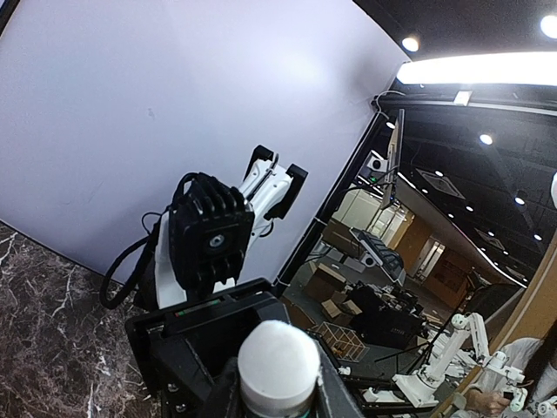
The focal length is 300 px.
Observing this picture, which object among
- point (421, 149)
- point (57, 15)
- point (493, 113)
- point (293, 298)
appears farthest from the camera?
point (421, 149)

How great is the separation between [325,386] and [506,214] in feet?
18.23

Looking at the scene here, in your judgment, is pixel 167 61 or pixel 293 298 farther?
pixel 293 298

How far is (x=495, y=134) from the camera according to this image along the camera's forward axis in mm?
2762

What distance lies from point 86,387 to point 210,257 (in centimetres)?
40.1

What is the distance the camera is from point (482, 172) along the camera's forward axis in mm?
3605

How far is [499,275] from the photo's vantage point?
492.3 cm

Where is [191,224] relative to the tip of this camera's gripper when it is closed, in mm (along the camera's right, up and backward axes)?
(-36, 48, -30)

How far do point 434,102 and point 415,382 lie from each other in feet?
2.02

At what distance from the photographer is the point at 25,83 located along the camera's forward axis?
504 millimetres

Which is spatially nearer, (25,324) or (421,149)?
(25,324)

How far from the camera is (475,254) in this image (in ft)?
16.86

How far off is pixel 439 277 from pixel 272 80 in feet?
18.59

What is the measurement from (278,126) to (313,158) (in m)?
0.13

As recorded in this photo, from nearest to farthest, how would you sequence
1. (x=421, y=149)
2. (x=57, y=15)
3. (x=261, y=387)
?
(x=261, y=387)
(x=57, y=15)
(x=421, y=149)

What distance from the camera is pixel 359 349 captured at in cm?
264.3

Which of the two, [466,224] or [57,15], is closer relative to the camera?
[57,15]

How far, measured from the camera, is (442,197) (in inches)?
197.92

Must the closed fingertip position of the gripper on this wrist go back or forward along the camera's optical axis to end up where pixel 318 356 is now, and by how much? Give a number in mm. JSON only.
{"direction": "back", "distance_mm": 20}

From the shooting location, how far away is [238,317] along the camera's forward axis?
17.1cm

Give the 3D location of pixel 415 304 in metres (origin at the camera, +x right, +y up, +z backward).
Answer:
(1.937, -1.260, -3.558)

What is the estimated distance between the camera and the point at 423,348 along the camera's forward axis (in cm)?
336.4

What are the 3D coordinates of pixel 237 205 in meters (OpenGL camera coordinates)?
(-0.016, 0.002, -0.137)

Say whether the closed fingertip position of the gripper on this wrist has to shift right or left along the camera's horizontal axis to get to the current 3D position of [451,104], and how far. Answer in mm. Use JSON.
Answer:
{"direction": "right", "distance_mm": 353}

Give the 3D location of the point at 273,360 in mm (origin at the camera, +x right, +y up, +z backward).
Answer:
(1, -38, -68)

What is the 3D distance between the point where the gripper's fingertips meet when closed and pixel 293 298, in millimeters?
3441

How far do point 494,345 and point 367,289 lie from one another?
1899 mm
